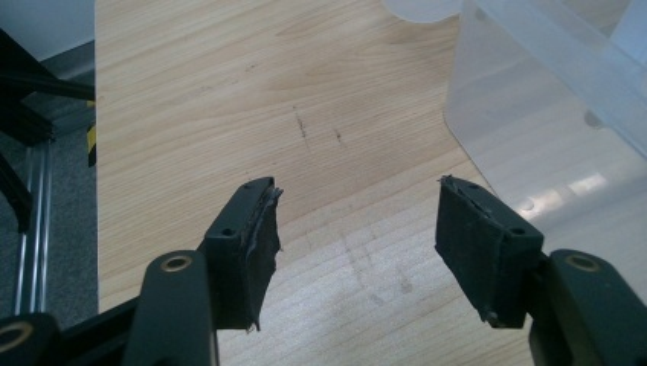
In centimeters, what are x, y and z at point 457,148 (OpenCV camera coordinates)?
(8.1, -2.0, 19.8)

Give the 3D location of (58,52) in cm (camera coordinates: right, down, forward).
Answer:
(-97.5, -47.7, 121.1)

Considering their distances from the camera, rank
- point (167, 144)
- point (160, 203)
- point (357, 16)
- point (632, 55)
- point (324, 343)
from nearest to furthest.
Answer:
1. point (632, 55)
2. point (324, 343)
3. point (160, 203)
4. point (167, 144)
5. point (357, 16)

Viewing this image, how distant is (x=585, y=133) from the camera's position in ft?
0.36

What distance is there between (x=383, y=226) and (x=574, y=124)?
0.10m

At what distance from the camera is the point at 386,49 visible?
9.60 inches

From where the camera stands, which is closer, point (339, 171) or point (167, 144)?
point (339, 171)

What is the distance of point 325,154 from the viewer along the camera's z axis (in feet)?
0.69

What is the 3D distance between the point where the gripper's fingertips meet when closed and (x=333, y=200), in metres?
0.08

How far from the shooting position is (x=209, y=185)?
8.48 inches

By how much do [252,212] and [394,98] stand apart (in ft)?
0.55

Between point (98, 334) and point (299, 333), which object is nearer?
point (98, 334)

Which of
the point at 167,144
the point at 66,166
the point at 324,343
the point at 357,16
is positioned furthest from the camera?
the point at 66,166

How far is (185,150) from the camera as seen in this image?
0.762ft

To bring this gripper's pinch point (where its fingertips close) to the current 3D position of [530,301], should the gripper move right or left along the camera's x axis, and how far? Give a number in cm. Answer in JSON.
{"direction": "right", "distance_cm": 3.5}

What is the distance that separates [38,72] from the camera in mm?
1069

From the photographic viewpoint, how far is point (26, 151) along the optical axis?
112.3 centimetres

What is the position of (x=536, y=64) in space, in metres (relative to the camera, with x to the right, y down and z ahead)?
(0.077, -0.042, 0.117)

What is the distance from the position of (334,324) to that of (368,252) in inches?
1.58

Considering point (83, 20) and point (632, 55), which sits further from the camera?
point (83, 20)

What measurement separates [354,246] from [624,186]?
0.376 ft

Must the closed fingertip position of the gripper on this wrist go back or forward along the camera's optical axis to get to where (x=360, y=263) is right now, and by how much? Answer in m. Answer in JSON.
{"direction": "forward", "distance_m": 0.063}

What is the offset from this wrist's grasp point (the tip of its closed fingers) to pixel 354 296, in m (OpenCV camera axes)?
(0.006, 0.052, 0.056)

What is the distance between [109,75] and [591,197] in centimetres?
34.2

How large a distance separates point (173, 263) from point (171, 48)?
27.7 cm

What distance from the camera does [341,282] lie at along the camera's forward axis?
6.81 inches

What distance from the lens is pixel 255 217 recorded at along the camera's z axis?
83 millimetres
